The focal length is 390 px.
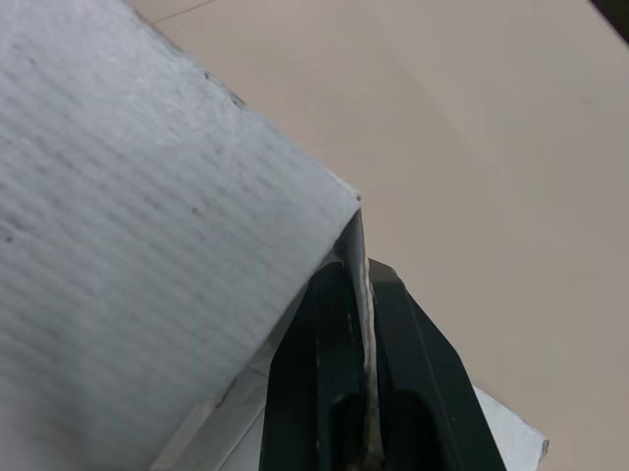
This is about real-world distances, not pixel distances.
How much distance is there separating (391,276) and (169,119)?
0.05m

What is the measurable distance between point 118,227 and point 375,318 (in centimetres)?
4.2

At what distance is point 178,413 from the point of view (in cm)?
5.7

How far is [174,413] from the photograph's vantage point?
57 mm

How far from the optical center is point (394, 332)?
6.3 centimetres

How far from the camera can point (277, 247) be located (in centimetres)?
6.0

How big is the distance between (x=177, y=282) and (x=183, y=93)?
1.11 inches

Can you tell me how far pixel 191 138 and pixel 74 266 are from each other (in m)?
0.03

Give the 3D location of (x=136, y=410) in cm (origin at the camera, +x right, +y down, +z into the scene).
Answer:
(-2.6, 2.5, 5.5)

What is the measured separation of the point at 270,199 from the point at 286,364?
25 millimetres

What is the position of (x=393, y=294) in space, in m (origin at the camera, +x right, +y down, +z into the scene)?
(0.013, 0.010, 0.067)

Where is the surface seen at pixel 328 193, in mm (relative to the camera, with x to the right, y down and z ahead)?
(2, -7, 63)

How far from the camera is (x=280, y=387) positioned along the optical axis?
56 mm

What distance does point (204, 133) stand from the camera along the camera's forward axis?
0.06m

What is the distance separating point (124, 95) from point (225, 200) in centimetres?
2.1

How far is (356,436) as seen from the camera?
5.9 cm

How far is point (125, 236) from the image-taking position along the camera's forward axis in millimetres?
56

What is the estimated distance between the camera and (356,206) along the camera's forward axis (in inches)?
2.54
